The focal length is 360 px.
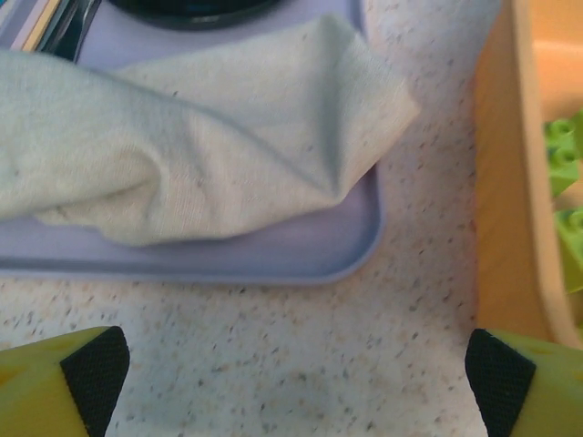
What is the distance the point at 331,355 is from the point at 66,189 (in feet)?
0.42

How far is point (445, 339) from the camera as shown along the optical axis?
0.15 metres

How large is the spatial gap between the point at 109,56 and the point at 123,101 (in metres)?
0.10

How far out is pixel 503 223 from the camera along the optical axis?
0.13m

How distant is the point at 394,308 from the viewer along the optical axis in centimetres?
15.3

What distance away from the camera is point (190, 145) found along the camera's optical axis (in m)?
0.15

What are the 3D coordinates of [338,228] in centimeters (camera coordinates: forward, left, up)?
(16.8, -2.2, -0.5)

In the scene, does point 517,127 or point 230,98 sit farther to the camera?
point 230,98

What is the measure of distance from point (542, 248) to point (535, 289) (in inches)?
0.47

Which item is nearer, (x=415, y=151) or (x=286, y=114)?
(x=286, y=114)

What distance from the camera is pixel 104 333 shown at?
0.274 ft

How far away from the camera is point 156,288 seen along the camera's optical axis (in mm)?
158

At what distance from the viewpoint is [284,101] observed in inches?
6.79

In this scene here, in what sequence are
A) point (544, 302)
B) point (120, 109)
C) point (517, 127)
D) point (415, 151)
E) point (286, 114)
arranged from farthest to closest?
1. point (415, 151)
2. point (286, 114)
3. point (120, 109)
4. point (517, 127)
5. point (544, 302)

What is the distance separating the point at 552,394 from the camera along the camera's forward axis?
0.210 feet

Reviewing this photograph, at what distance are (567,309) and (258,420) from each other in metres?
0.11

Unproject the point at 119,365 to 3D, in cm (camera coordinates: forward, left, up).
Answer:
(9.0, 4.4, -3.8)

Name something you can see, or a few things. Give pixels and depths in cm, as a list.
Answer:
- yellow-orange tray (501,182): 14.0 cm
- lilac tray (301,250): 16.3 cm
- crumpled cloth (200,146): 14.8 cm
- green bricks (563,167): 15.4 cm
